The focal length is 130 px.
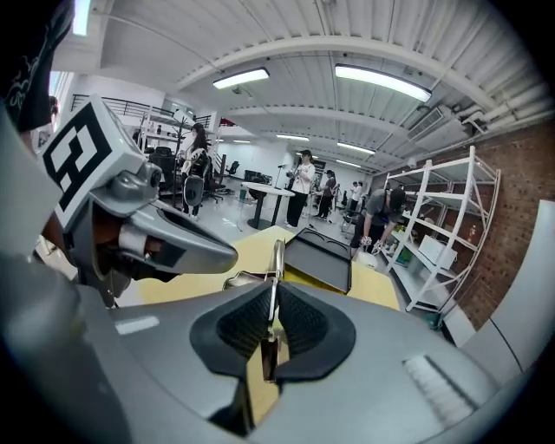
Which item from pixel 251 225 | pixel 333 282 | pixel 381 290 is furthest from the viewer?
pixel 251 225

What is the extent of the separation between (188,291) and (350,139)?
12.018 m

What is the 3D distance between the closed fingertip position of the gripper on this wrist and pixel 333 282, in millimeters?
722

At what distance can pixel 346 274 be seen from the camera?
0.753 m

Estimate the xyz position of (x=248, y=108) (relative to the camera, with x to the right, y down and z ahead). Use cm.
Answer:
(-204.4, -773.6, 757.2)

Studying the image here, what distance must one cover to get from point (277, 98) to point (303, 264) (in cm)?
867.3

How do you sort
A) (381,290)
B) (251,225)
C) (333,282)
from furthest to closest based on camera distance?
(251,225) > (381,290) > (333,282)

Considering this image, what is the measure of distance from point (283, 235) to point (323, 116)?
7885mm

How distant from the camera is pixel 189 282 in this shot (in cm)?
58.5

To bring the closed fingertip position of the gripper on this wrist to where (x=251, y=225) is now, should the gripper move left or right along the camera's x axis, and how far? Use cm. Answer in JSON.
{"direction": "left", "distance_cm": 115.9}

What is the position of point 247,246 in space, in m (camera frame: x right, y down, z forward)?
(-0.243, 0.229, 1.042)

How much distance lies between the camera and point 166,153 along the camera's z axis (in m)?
4.288

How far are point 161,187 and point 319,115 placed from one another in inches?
347.95

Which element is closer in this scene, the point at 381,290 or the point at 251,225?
the point at 381,290

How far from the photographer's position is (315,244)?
3.244 ft

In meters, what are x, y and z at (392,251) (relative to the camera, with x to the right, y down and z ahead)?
(5.397, 1.529, 4.932)

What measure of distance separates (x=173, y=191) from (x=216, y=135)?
5955 millimetres

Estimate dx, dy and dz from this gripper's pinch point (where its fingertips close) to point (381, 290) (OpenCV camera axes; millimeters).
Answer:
(866, 541, 737)

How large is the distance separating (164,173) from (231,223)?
150.75 inches

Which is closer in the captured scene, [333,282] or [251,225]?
[333,282]

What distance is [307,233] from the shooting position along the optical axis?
1.107 m

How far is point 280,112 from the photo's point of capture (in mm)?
6854

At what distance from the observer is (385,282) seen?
0.952m

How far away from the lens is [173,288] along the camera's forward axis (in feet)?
1.685

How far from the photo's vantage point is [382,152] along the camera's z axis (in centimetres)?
821.2
